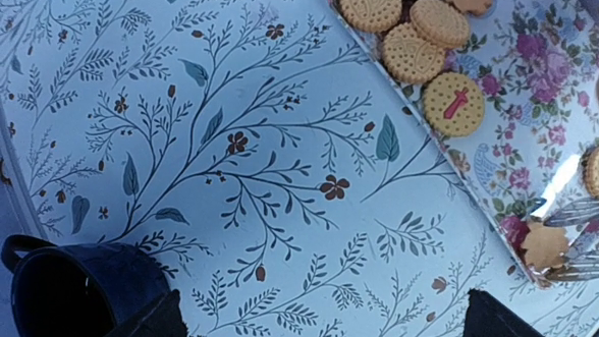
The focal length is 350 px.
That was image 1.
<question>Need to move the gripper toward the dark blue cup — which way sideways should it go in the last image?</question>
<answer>left</answer>
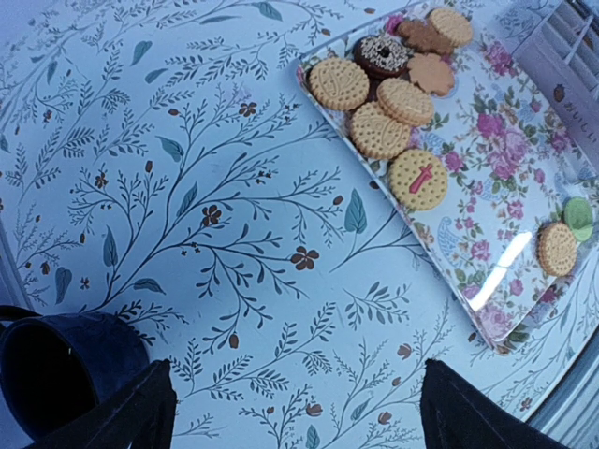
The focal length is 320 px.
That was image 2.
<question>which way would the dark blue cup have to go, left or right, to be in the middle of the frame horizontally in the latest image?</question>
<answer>right</answer>
